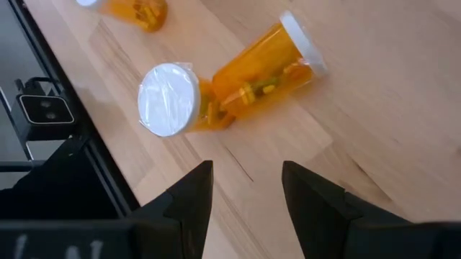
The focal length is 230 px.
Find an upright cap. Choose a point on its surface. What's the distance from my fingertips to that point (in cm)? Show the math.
Where the fingertips would meet: pixel (253, 169), depth ≈ 10.9 cm
Upright cap: pixel (169, 100), depth ≈ 13.8 cm
Ahead = object depth - fingertip depth = 13.8 - 10.9 = 2.9 cm
Right of the fingertips ≈ -4.7 cm
Down from the fingertips ≈ -3.6 cm
Total distance = sqrt(ahead^2 + right^2 + down^2) = sqrt(2.9^2 + (-4.7)^2 + (-3.6)^2) = 6.6 cm
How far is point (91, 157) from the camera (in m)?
0.269
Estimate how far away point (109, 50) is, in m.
0.264
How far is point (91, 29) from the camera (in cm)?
28.0
